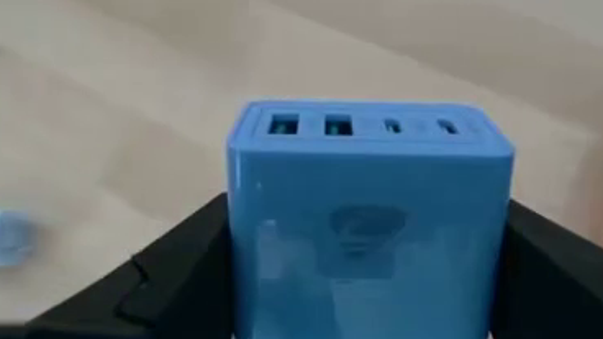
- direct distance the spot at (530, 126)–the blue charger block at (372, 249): 21.6 centimeters
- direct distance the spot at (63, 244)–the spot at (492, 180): 28.0 centimeters
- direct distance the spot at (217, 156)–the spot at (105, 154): 6.8 centimeters
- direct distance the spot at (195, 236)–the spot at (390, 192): 3.1 centimeters
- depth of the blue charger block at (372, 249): 8.4 centimeters
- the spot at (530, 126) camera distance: 26.9 centimeters
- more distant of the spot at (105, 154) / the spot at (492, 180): The spot at (105, 154)
